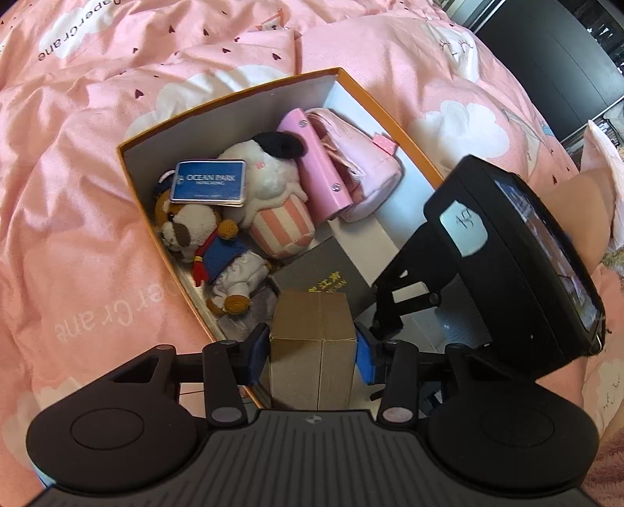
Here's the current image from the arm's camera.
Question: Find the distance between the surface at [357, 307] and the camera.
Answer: 10.2 in.

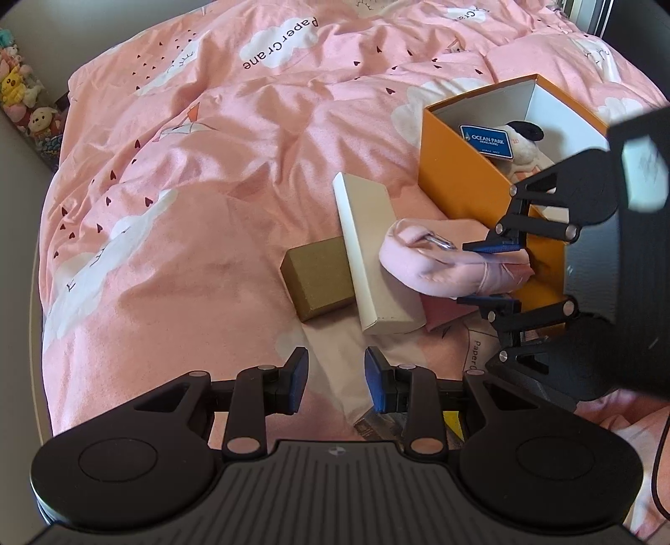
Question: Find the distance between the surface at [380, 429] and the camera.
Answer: 9.1 in.

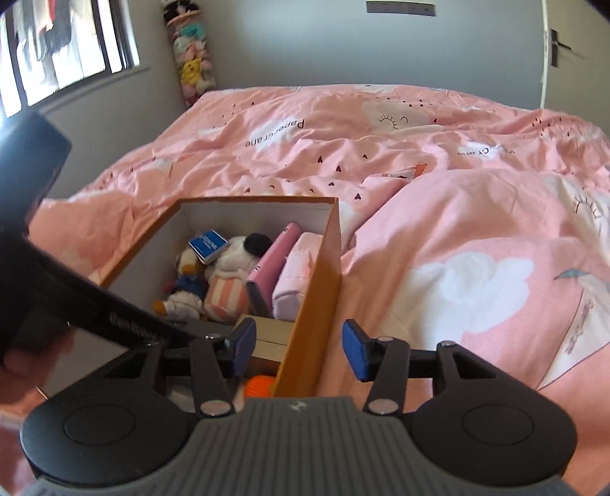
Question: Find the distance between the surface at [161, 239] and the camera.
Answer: 13.0 in.

